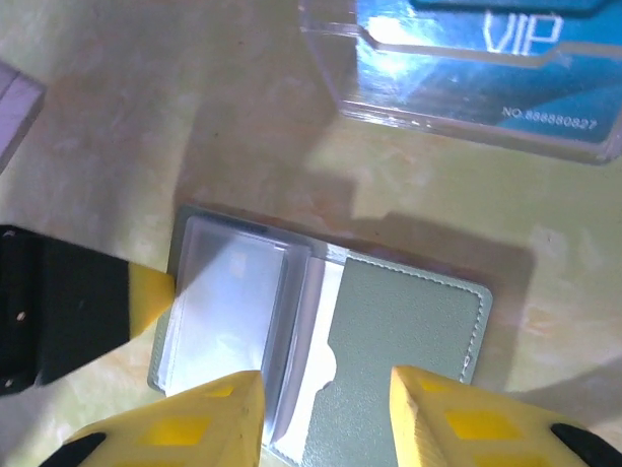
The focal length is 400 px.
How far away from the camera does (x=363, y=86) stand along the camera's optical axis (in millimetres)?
157

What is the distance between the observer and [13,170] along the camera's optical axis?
0.30 m

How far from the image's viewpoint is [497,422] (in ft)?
0.22

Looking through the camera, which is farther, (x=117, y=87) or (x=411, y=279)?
(x=117, y=87)

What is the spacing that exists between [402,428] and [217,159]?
0.16 m

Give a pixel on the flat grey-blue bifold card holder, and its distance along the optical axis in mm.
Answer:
[408, 334], 151 mm

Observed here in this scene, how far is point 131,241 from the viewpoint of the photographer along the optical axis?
0.781ft

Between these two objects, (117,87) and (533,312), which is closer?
(533,312)

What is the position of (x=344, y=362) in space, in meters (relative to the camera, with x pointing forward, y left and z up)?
(0.164, -0.014, -0.054)

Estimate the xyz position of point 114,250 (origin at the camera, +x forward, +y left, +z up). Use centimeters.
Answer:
(24.6, 12.2, -1.0)

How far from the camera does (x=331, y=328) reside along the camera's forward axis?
0.546 ft

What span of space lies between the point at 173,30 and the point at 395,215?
0.548ft

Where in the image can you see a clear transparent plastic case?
[332,70]

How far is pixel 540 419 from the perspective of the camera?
0.06m

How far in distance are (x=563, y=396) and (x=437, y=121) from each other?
0.356ft

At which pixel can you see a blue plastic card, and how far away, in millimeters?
(479,61), 122 millimeters

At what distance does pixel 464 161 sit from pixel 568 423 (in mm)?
106

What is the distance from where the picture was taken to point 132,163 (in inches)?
9.38

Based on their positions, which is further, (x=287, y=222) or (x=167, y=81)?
(x=167, y=81)

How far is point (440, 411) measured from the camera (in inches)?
2.69
